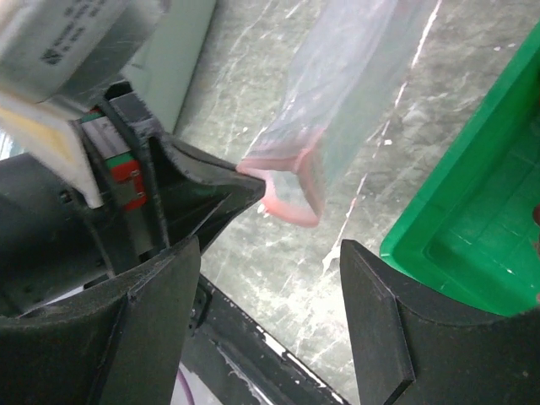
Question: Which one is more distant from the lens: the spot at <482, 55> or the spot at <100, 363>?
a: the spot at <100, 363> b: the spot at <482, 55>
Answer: b

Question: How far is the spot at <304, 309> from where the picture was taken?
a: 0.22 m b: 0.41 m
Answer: b

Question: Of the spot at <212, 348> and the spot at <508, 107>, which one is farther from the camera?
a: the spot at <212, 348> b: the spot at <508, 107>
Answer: a

